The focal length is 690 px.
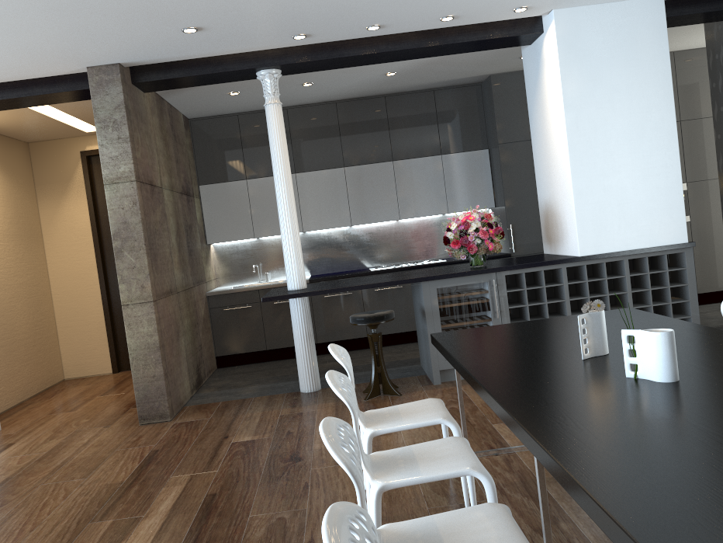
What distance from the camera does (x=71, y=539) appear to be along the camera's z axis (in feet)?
11.5

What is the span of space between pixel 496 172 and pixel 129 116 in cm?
437

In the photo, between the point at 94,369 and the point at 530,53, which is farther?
the point at 94,369

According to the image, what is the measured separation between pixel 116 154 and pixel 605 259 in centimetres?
419

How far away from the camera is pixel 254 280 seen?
8790 millimetres

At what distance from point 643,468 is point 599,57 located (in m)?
4.87

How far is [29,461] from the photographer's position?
508cm

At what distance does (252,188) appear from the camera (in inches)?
329

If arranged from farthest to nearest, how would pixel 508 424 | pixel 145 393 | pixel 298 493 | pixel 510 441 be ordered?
pixel 145 393
pixel 510 441
pixel 298 493
pixel 508 424

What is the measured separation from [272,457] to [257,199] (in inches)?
176

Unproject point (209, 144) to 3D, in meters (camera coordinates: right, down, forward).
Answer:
(-1.84, -1.54, 8.31)

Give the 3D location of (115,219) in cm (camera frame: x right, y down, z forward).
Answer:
(-204, -43, 567)

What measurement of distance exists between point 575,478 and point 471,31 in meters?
5.08

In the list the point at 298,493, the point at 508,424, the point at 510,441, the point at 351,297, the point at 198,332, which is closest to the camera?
the point at 508,424

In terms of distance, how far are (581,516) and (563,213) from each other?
139 inches

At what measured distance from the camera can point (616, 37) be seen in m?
5.77

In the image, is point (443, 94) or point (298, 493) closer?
point (298, 493)

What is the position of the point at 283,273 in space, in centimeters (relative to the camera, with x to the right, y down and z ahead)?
(-100, 3, 880)

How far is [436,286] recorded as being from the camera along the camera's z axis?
231 inches

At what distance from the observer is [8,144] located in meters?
7.94

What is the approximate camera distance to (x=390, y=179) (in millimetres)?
8419

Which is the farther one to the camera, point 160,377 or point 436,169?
point 436,169

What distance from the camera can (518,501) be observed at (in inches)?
130
